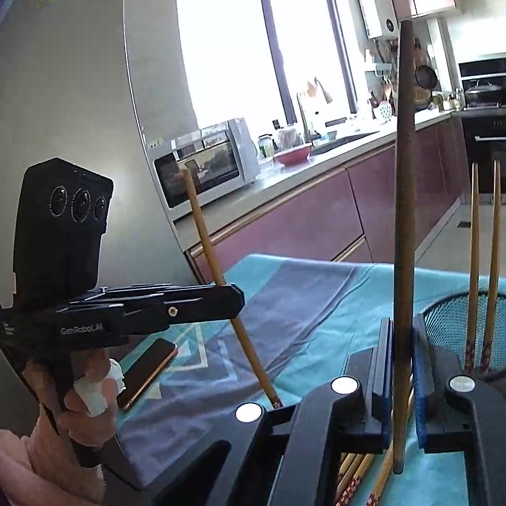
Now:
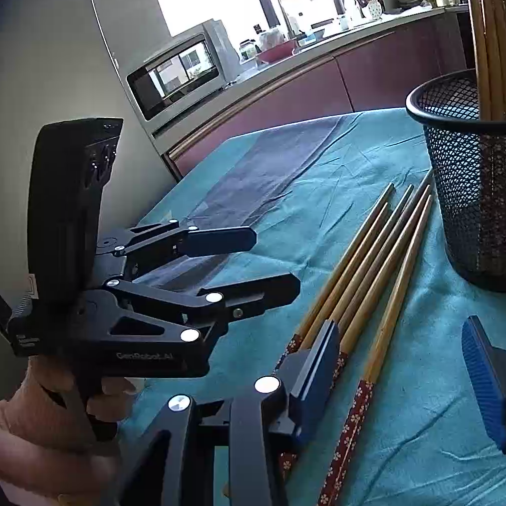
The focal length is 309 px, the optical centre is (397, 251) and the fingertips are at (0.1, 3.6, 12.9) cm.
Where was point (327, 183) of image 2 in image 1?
[344, 337]
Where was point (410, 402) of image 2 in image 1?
out of view
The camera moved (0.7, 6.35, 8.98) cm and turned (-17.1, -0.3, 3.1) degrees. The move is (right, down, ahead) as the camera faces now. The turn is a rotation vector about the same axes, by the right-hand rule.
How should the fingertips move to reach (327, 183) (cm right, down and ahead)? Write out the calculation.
In image 1: (344, 337)
Lens distortion: too large to triangulate
Depth ≈ 28.8 cm
Right of the camera ≈ -6.8 cm
Down from the camera ≈ -6.6 cm
From the fingertips = (right, down, depth) - fingertips = (-6.8, -6.6, 28.8) - (0.1, 3.6, 12.9) = (-6.9, -10.2, 15.9) cm
Is that point where the fingertips would close? no
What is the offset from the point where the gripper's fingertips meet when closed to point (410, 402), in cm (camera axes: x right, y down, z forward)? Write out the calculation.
In image 1: out of view, so can't triangulate
Depth ≈ 13.2 cm
Right of the camera ≈ 0.6 cm
Down from the camera ≈ 7.0 cm
From the fingertips = (right, down, depth) - fingertips = (0.6, 7.0, 13.2) - (0.1, 3.6, 12.9) = (0.5, 3.4, 0.3) cm
Is that point where the fingertips would close? no
